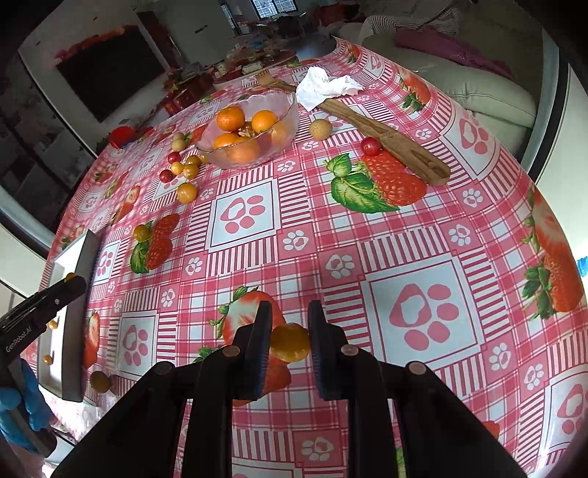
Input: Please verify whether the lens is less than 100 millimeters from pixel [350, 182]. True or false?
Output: False.
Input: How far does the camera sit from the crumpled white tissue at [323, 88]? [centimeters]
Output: 25.3
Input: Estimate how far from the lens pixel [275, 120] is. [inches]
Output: 9.7
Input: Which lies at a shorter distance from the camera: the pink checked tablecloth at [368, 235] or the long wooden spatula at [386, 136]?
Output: pink checked tablecloth
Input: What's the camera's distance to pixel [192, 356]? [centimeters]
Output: 15.4
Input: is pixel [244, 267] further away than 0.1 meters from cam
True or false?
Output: True.
